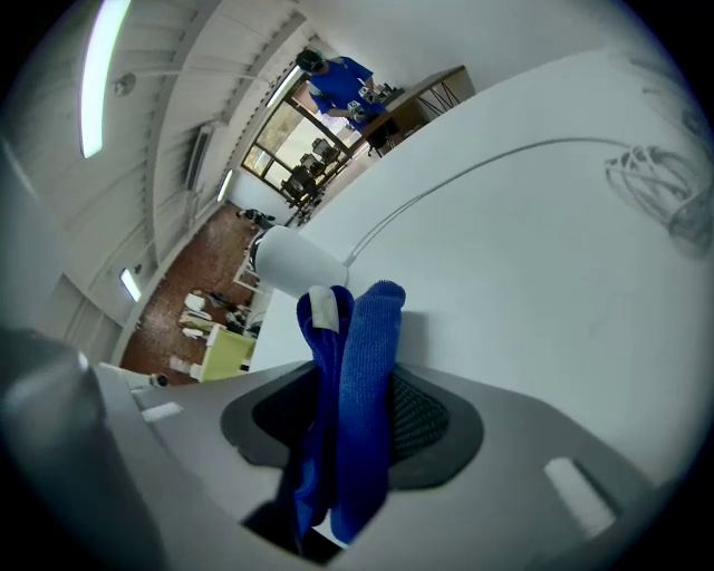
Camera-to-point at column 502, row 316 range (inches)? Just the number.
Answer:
3.1
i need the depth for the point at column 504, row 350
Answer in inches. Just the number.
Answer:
2.7
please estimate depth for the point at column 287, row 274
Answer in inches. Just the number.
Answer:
6.9
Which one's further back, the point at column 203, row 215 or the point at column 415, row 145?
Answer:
point at column 203, row 215
